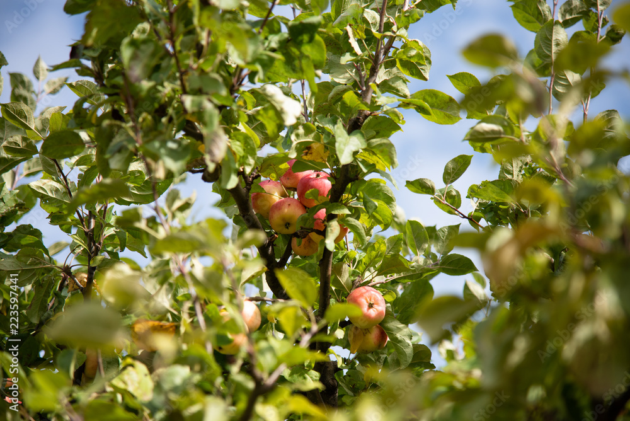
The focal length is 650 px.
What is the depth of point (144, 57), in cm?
72.4
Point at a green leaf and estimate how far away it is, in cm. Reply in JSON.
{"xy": [86, 326], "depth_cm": 61.0}
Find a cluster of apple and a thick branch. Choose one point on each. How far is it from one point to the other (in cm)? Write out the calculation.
Cluster of apple: pixel (294, 207), depth: about 109.0 cm
Thick branch: pixel (266, 246), depth: about 105.5 cm
Gap in the image plane: about 7.8 cm
Depth gap = 109.0 - 105.5 = 3.5 cm
Straight-line distance = sqrt(gap in the image plane^2 + depth gap^2) = sqrt(7.8^2 + 3.5^2) = 8.5 cm
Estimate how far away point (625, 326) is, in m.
0.563
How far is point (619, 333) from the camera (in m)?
0.559
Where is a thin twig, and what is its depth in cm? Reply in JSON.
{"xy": [457, 210], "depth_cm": 111.0}
